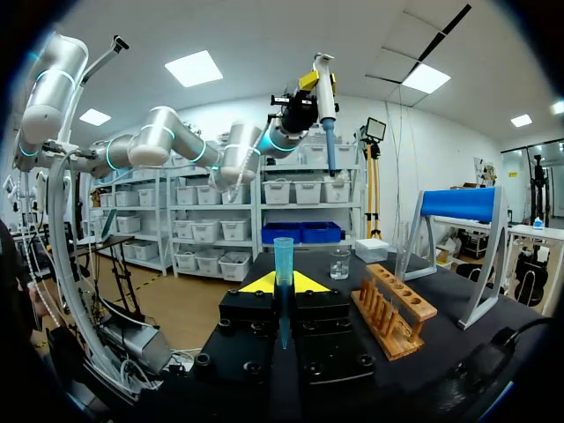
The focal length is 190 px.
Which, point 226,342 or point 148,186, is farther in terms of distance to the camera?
point 148,186

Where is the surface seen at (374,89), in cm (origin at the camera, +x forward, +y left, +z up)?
(214.8, -133.3, 173.9)

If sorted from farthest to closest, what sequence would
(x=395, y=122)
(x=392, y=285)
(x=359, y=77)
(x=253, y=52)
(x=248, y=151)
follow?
(x=395, y=122)
(x=359, y=77)
(x=253, y=52)
(x=248, y=151)
(x=392, y=285)

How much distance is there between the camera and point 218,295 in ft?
5.60

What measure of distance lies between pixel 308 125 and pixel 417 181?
288.8 centimetres

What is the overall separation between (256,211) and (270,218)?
0.56 m

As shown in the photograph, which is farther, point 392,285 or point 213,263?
point 213,263

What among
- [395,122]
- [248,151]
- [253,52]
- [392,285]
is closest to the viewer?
[392,285]

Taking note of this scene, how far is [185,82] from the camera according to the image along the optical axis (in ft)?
5.99

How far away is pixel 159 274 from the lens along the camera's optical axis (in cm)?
203.1

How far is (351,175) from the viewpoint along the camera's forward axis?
7.463 feet

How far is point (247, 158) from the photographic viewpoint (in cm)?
45.8

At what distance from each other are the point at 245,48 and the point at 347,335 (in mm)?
2278

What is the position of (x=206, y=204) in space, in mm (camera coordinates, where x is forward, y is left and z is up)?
(2091, 947, 22)

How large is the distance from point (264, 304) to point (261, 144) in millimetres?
462

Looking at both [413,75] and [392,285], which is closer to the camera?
[392,285]

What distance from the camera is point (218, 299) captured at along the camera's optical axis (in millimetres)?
1639

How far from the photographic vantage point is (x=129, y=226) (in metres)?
2.15

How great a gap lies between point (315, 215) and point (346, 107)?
171.4 centimetres

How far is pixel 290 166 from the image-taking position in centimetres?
196.1

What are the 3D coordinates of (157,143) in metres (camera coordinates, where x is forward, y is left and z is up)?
(0.416, 0.366, 0.178)

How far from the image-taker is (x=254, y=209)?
200.2cm

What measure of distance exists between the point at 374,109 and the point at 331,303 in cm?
315.7
